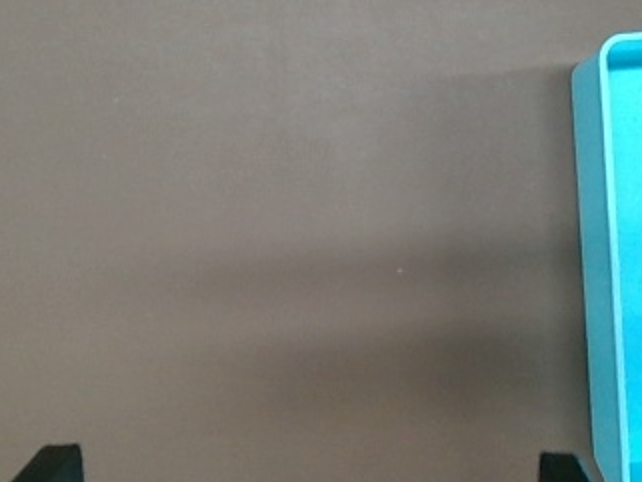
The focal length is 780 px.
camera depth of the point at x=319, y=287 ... 0.573 metres
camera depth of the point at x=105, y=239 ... 0.578 metres
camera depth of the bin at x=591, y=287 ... 0.534 metres
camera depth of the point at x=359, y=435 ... 0.587 metres
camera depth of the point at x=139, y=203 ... 0.572 metres
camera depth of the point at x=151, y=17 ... 0.553 metres
